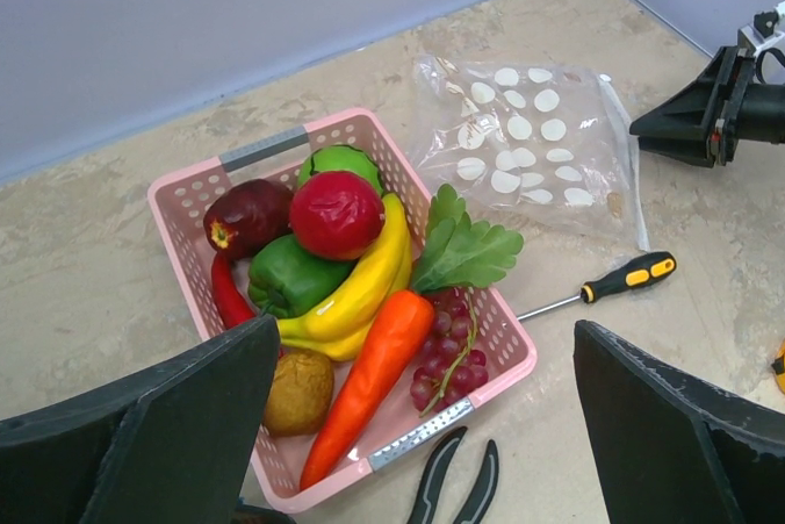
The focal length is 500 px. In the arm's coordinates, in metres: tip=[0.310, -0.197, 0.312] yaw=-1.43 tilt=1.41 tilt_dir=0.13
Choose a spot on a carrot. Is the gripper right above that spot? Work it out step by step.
Carrot: at (375, 367)
Spot straight below the gripper: (414, 479)
Offset right in the image ≈ -0.033 m
Offset up in the image ≈ 0.070 m
Image right, in the arm's axes = (cos(yaw), sin(yaw)) = (cos(-1.43), sin(-1.43)) = (0.140, -0.990)
Image up, in the arm's axes = (-sin(yaw), cos(yaw)) = (0.990, 0.140)
Move = offset right * image right + offset up * image up = -0.033 * (0.140, -0.990) + 0.070 * (0.990, 0.140) = (0.065, 0.042) m
Target = tip + move = (0.310, -0.197) + (0.065, 0.042) = (0.375, -0.155) m
Distance to move = sqrt(0.065^2 + 0.042^2) = 0.077 m
Lined up (within 0.02 m)? 0.077 >= 0.02, so no
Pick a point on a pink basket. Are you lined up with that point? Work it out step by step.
Pink basket: at (182, 187)
Spot straight below the gripper: (414, 479)
Offset right in the image ≈ -0.211 m
Offset up in the image ≈ 0.218 m
Image right, in the arm's axes = (cos(yaw), sin(yaw)) = (cos(-1.43), sin(-1.43)) = (0.140, -0.990)
Image up, in the arm's axes = (-sin(yaw), cos(yaw)) = (0.990, 0.140)
Move = offset right * image right + offset up * image up = -0.211 * (0.140, -0.990) + 0.218 * (0.990, 0.140) = (0.186, 0.239) m
Target = tip + move = (0.310, -0.197) + (0.186, 0.239) = (0.496, 0.042) m
Distance to move = sqrt(0.186^2 + 0.239^2) = 0.303 m
Lined up (within 0.02 m)? 0.303 >= 0.02, so no
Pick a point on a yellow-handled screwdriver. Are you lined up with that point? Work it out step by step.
Yellow-handled screwdriver: at (631, 273)
Spot straight below the gripper: (414, 479)
Offset right in the image ≈ 0.203 m
Offset up in the image ≈ 0.182 m
Image right, in the arm's axes = (cos(yaw), sin(yaw)) = (cos(-1.43), sin(-1.43)) = (0.140, -0.990)
Image up, in the arm's axes = (-sin(yaw), cos(yaw)) = (0.990, 0.140)
Move = offset right * image right + offset up * image up = 0.203 * (0.140, -0.990) + 0.182 * (0.990, 0.140) = (0.209, -0.175) m
Target = tip + move = (0.310, -0.197) + (0.209, -0.175) = (0.519, -0.372) m
Distance to move = sqrt(0.209^2 + (-0.175)^2) = 0.273 m
Lined up (within 0.02 m)? 0.273 >= 0.02, so no
